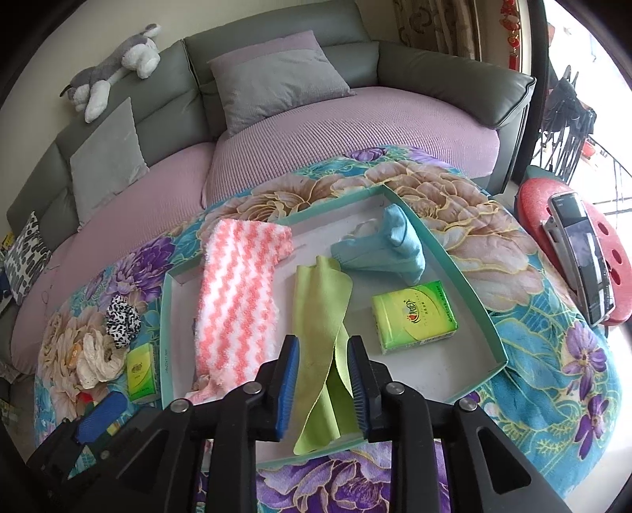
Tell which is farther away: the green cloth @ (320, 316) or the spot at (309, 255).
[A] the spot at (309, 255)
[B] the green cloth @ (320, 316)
A
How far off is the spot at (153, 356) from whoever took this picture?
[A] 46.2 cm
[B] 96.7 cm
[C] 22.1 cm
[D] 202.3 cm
C
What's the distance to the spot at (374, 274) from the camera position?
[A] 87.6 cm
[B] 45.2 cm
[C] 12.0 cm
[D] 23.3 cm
D
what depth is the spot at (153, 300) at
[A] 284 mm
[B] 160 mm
A
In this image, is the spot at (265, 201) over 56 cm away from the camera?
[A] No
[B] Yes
A
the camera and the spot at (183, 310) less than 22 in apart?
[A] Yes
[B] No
A
